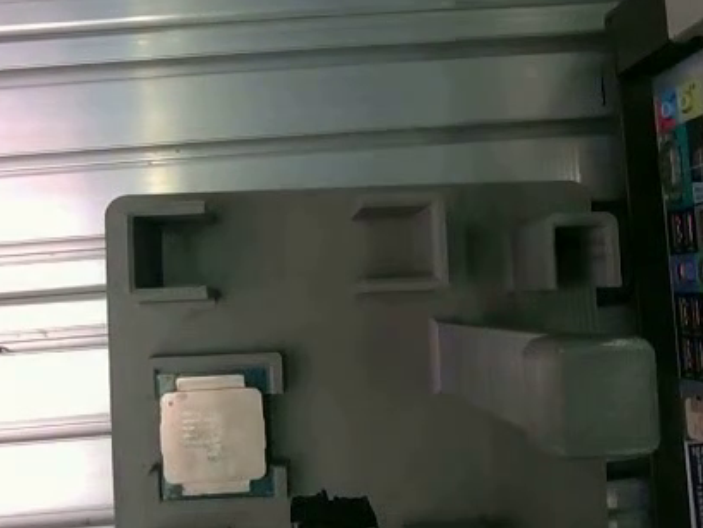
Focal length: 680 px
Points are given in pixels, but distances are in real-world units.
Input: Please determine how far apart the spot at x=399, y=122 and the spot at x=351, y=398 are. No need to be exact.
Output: 125 mm.
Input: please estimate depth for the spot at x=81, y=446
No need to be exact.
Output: 289 mm.
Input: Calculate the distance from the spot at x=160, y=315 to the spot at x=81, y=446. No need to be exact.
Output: 68 mm.
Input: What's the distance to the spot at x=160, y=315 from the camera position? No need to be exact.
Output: 291 mm.
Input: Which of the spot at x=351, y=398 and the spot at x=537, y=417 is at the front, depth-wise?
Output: The spot at x=537, y=417.
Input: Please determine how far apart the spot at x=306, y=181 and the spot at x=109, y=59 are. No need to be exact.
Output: 105 mm.
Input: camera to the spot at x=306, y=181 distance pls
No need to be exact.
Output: 306 mm.
